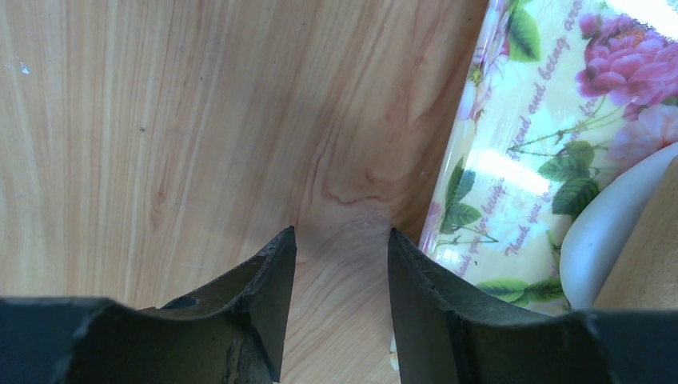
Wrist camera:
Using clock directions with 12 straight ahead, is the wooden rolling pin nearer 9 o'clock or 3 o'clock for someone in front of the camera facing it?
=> 9 o'clock
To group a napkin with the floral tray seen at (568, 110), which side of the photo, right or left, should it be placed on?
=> right
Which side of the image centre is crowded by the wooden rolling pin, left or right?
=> right
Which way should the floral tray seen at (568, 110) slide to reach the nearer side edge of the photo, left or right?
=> right
